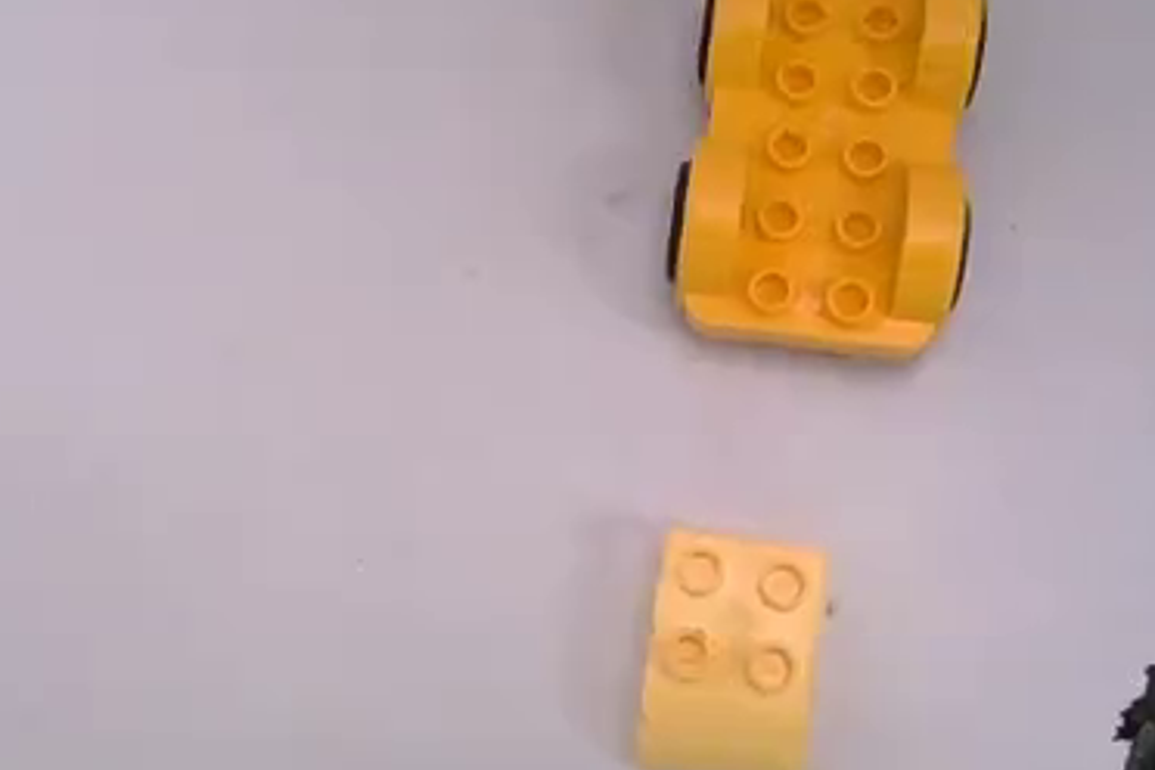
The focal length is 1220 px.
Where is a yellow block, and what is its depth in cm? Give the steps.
Position in the image: (728, 678)
Edge pixels: (651, 649), (811, 672)
Apparent size = √((811 − 651)² + (672 − 649)²) = 162 px
Actual size ≈ 3.0 cm
Distance = focal length × actual size ÷ apparent size = 1220 × 3.0 ÷ 162 = 22.6 cm
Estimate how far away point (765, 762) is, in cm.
23.1
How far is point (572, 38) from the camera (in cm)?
29.5
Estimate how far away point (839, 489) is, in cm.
25.8
